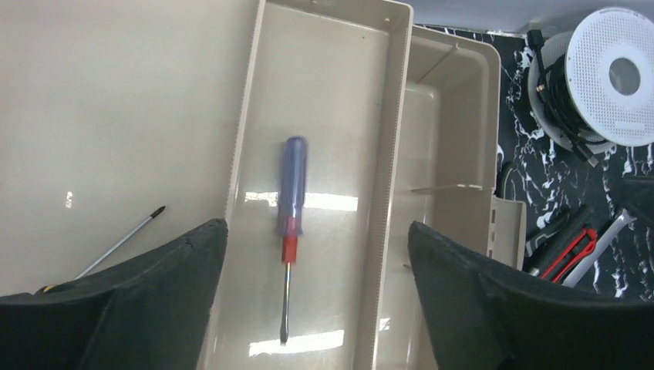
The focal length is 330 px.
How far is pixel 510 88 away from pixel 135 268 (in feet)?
1.84

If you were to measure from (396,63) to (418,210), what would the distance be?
0.730 feet

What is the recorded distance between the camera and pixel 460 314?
95 millimetres

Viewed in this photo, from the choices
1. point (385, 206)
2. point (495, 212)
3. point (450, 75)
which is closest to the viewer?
point (385, 206)

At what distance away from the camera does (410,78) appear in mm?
448

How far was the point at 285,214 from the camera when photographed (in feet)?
0.91

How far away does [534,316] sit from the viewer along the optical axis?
63mm

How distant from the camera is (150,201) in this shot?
390 mm

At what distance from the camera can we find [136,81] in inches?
15.63

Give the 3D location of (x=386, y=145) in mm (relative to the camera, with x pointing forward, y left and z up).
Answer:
(292, -58, 38)

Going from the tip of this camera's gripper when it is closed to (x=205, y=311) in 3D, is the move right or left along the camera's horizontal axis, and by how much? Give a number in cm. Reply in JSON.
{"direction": "left", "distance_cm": 4.1}

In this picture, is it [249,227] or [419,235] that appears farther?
[249,227]

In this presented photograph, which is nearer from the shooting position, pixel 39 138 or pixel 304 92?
pixel 304 92

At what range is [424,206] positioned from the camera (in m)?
0.46

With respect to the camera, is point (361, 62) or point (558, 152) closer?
point (361, 62)

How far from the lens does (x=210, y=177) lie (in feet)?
1.33

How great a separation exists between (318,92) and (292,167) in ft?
0.25

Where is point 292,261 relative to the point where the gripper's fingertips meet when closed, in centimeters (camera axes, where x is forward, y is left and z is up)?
(12.3, 2.1, -4.2)

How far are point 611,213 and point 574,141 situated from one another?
141 millimetres

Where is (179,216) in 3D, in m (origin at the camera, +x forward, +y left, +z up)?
(0.395, 0.168, -0.034)

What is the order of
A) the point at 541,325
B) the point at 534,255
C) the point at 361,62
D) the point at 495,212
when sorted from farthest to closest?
the point at 534,255, the point at 495,212, the point at 361,62, the point at 541,325

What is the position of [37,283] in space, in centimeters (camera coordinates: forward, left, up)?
(36.0, 31.1, -10.4)

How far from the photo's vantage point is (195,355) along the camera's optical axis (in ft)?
0.38

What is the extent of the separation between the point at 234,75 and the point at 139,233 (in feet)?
0.73

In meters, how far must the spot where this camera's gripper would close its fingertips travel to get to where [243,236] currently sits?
0.15

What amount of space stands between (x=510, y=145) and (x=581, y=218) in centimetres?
14.8

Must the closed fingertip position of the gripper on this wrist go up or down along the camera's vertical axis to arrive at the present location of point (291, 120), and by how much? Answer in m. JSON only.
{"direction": "up", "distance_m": 0.077}
